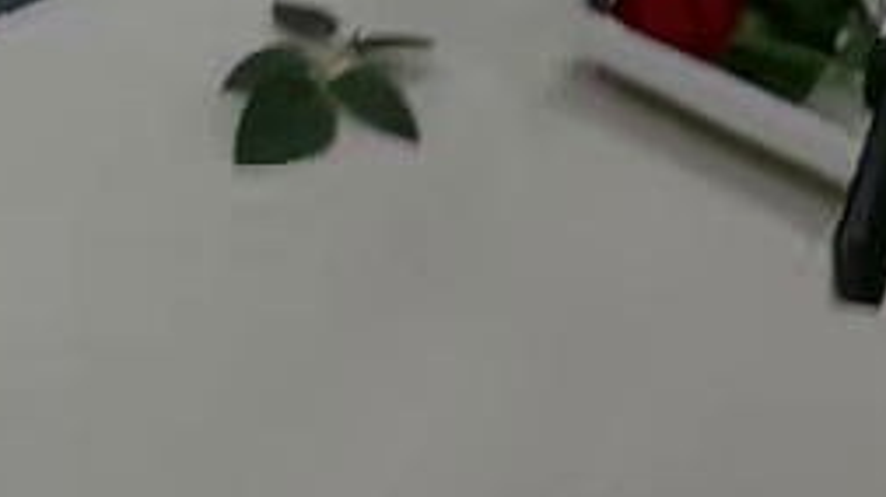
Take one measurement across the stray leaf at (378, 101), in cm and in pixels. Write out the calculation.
True span ≈ 4.8 cm
Edges: (340, 76), (418, 129)
Span in the image = sqrt((418 - 340)^2 + (129 - 76)^2) = 94 px
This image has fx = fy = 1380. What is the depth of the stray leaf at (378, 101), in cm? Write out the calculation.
Depth = focal length * true span / span in the image = 1380 * 4.8 / 94 = 70.5 cm
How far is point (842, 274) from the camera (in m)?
0.279
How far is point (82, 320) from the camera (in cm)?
51.0
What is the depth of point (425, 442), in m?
0.522
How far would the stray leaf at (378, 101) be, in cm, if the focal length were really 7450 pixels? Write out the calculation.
Depth = focal length * true span / span in the image = 7450 * 4.8 / 94 = 380.4 cm
